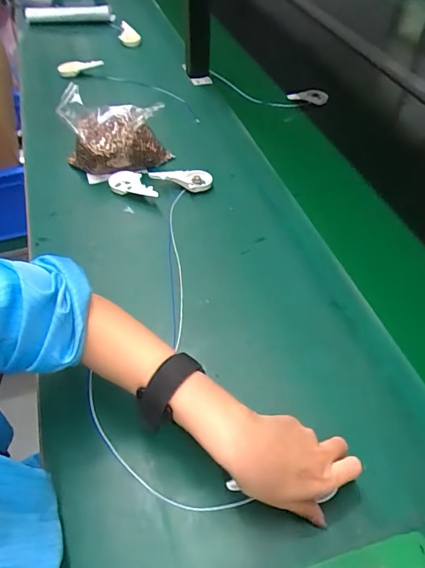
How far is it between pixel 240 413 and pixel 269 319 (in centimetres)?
17.9

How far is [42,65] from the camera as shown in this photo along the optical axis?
1090mm

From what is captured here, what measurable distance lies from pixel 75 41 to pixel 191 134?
0.643 m

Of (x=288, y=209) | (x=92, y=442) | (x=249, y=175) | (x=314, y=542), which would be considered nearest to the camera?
(x=314, y=542)

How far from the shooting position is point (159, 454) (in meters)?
0.396

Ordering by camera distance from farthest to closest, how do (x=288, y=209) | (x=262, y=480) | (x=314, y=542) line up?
(x=288, y=209) → (x=314, y=542) → (x=262, y=480)

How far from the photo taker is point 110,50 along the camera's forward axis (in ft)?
3.602

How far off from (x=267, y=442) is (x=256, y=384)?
13.3 cm

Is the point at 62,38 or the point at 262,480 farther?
the point at 62,38

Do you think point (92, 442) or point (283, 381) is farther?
point (283, 381)

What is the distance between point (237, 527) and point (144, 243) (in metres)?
0.358

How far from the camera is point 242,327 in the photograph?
1.590 feet

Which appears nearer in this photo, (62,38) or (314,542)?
(314,542)

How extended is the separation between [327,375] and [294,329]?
0.063 m

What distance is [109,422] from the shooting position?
42.0cm

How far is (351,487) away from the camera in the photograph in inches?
14.85

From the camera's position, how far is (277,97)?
0.845 meters

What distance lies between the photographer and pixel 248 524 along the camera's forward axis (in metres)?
0.355

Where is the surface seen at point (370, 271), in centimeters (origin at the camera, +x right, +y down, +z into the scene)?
(23.6, -1.9, 61.9)

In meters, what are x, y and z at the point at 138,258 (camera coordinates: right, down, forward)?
(-0.097, -0.033, 0.548)

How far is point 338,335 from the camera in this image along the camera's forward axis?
0.474 metres

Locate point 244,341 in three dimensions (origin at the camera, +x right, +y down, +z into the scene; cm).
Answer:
(3.7, 6.5, 47.5)

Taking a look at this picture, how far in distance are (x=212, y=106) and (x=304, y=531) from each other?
779 mm
